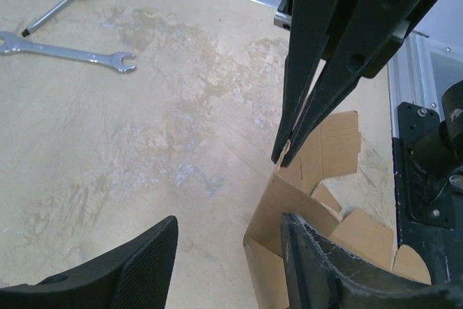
Teleop check — nudging the hand 50cm forward, would it still be short of the wrench near column 15, row 45? (yes/no)
Answer: no
Where's the wrench near column 15, row 45 relative to the claw, left or right?
Answer: left
